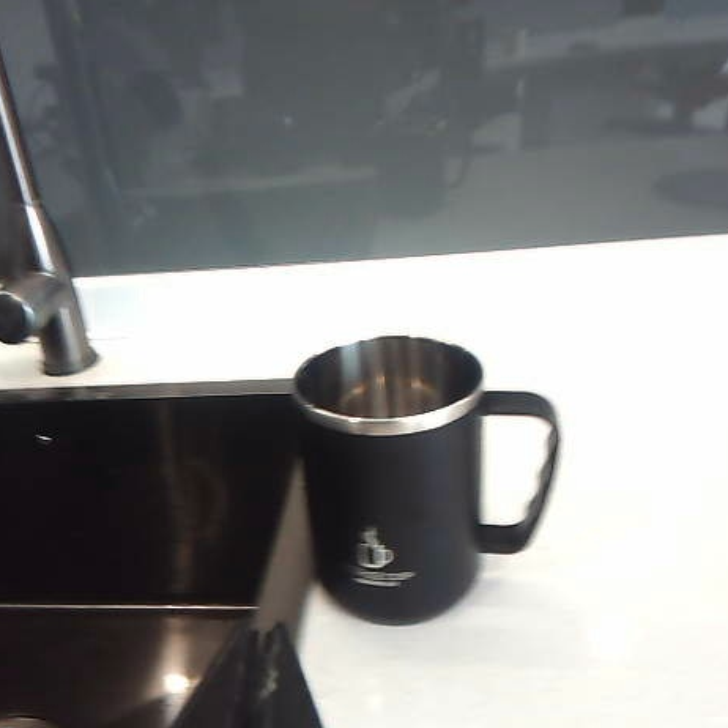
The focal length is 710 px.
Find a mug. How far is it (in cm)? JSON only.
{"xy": [396, 481], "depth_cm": 28.2}
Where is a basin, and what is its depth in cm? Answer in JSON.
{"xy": [41, 503], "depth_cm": 58.1}
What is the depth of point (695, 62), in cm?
53.3
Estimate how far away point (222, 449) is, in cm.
54.4
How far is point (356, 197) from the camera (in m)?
0.607
